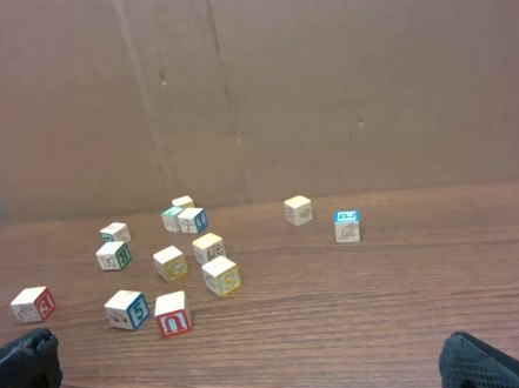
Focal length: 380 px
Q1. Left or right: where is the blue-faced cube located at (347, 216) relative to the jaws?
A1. Right

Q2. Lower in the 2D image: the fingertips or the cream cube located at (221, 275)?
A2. The fingertips

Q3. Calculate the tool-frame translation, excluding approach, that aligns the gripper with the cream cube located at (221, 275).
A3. Left 4.3 cm, down 17.0 cm

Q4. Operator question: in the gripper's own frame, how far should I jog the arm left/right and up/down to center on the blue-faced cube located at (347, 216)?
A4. Right 10.9 cm, down 13.7 cm

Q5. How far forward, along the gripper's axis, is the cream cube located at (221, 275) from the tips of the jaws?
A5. 28.3 cm

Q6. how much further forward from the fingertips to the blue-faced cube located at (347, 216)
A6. 36.4 cm

